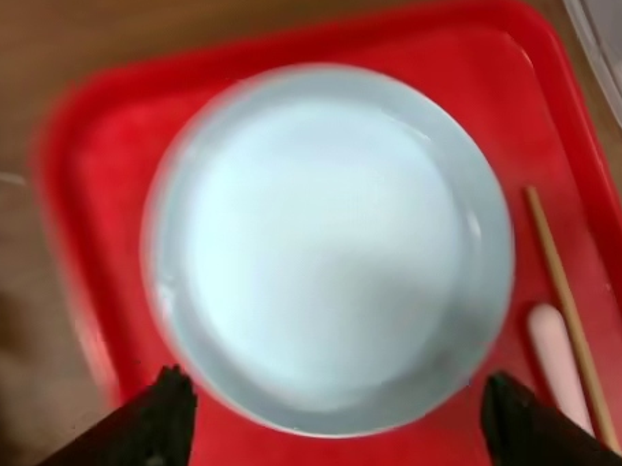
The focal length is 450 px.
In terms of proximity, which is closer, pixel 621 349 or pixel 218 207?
pixel 218 207

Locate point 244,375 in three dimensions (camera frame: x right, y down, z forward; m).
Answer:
(-0.034, 0.072, 0.226)

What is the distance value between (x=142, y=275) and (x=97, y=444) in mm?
169

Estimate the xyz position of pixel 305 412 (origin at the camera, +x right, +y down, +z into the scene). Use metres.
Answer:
(-0.003, 0.092, 0.228)

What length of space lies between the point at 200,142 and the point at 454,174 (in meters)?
0.14

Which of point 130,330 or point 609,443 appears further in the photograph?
point 609,443

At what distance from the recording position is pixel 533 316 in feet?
0.82

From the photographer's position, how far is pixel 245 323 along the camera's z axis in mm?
228

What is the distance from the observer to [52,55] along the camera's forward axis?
0.23m

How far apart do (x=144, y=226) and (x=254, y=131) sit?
7.4 centimetres

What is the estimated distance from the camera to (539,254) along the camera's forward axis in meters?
0.26

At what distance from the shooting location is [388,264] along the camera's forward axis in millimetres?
243

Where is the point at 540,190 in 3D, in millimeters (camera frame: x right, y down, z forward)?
(141, -26, 264)

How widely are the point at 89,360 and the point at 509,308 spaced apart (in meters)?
0.23

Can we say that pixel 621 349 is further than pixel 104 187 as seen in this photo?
Yes

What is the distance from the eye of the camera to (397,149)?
24.5cm

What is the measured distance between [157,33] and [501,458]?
0.25 metres

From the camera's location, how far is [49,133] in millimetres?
213

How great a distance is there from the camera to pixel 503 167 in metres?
0.26

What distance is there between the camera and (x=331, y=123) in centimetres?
23.9

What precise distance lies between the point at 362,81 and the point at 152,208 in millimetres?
129
